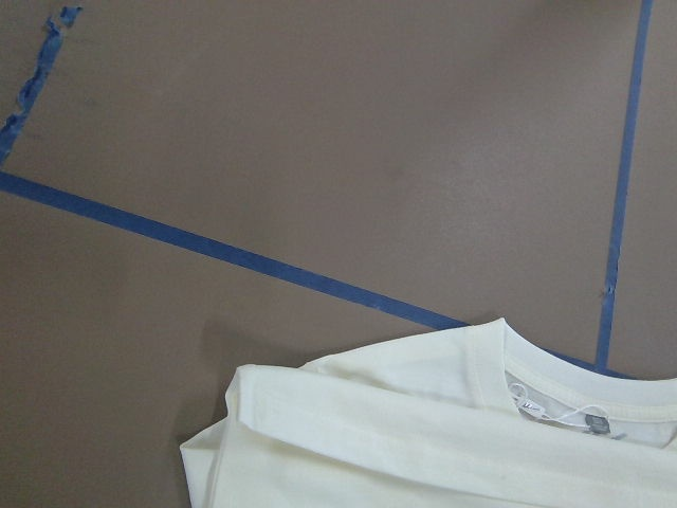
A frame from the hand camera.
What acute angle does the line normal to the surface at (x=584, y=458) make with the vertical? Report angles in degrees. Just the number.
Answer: 5
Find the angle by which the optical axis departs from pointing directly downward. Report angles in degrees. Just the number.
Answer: 18
